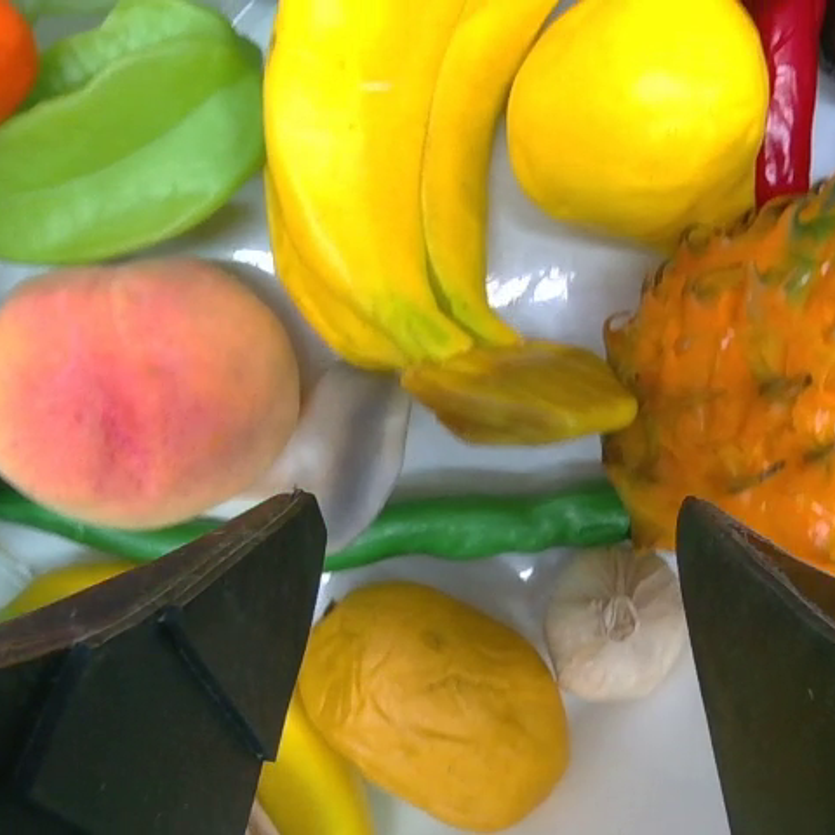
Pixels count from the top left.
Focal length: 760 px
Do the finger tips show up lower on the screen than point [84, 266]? yes
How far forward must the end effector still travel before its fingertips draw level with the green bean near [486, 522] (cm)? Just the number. 4.6
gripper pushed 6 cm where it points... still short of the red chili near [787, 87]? yes
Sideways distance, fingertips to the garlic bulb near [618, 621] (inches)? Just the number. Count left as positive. -1.3
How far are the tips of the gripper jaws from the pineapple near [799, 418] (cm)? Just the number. 6.7
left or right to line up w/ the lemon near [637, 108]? right
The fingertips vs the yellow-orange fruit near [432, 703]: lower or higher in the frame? higher
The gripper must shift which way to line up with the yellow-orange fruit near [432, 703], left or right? left
